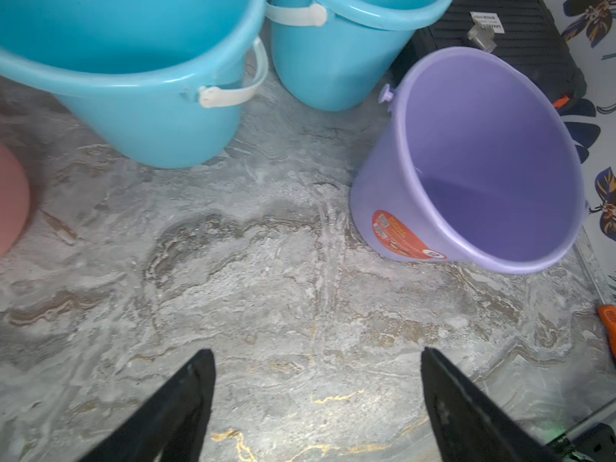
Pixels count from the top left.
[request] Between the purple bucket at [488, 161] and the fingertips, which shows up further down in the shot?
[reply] the fingertips
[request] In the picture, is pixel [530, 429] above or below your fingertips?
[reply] below
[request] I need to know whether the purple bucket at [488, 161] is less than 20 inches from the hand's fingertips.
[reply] yes
